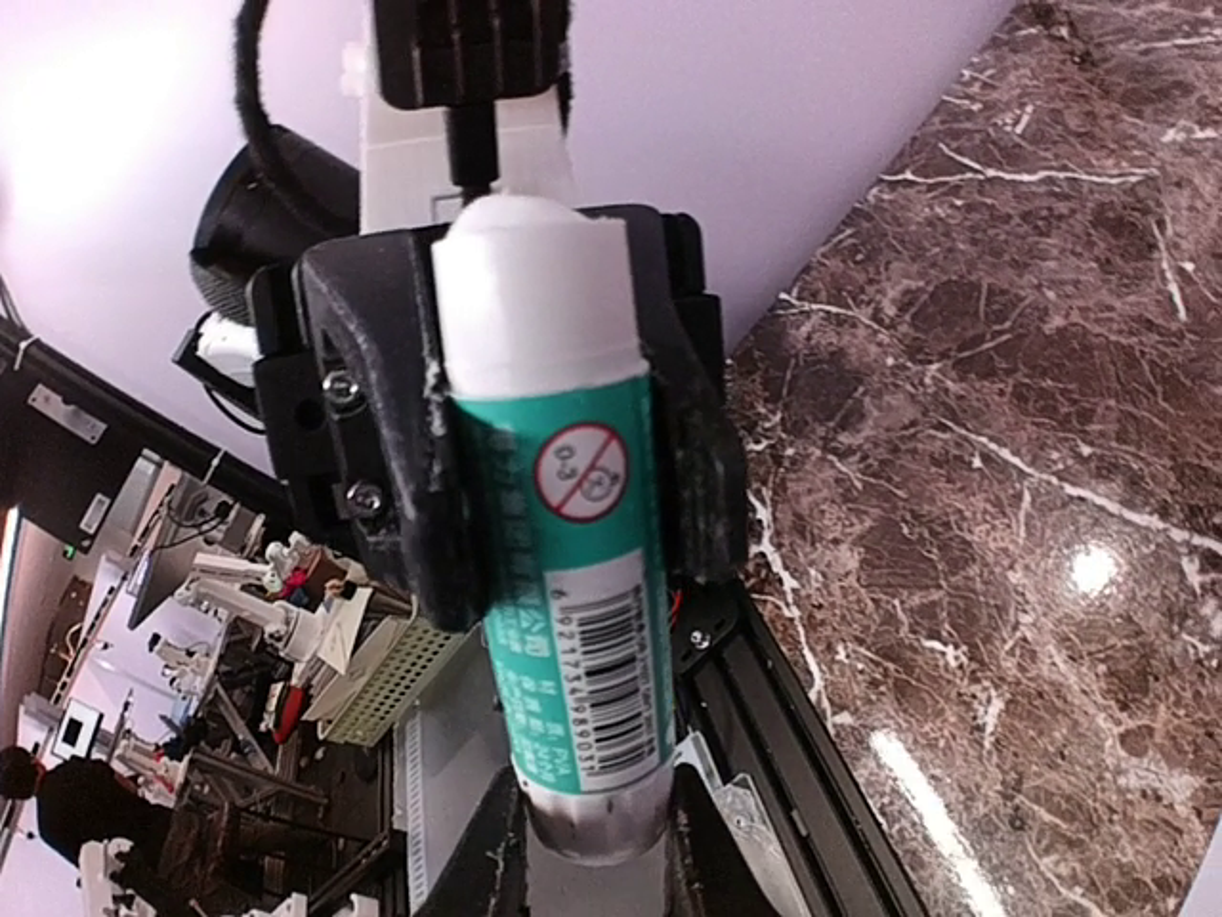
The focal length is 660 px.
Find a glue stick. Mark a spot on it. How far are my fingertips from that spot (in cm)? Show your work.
Where the fingertips would meet: at (595, 792), depth: about 9.4 cm
Glue stick: at (545, 367), depth: about 6.3 cm
Ahead = object depth - fingertip depth = 6.3 - 9.4 = -3.1 cm
Right of the fingertips: about -0.5 cm
Down from the fingertips: about -6.1 cm
Straight-line distance = sqrt(ahead^2 + right^2 + down^2) = sqrt((-3.1)^2 + (-0.5)^2 + (-6.1)^2) = 6.9 cm
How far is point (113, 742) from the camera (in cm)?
234.4
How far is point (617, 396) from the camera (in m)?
0.066
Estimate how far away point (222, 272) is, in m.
0.176
